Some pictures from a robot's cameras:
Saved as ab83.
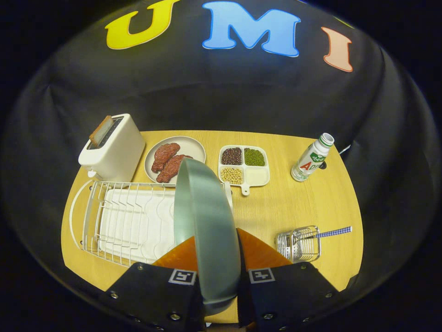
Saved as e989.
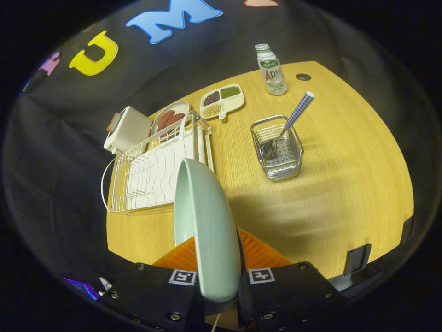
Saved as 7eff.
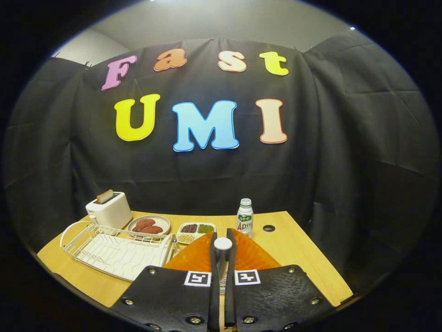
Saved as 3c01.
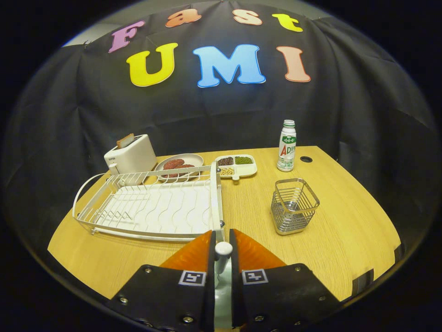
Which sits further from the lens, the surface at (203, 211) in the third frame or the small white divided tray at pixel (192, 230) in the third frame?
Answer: Of the small white divided tray at pixel (192, 230) in the third frame and the surface at (203, 211) in the third frame, the one farther from the camera is the surface at (203, 211) in the third frame.
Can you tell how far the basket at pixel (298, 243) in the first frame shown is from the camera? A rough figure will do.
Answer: Seen from the camera, the basket at pixel (298, 243) in the first frame shown lies at a depth of 30 cm.
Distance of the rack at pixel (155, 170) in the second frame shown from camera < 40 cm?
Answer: no
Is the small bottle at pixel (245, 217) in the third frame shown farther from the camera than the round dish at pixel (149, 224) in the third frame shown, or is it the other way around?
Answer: Between the small bottle at pixel (245, 217) in the third frame shown and the round dish at pixel (149, 224) in the third frame shown, the one lying at greater depth is the round dish.
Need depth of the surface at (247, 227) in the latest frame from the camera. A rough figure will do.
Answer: The camera is separated from the surface at (247, 227) in the latest frame by 31 cm.
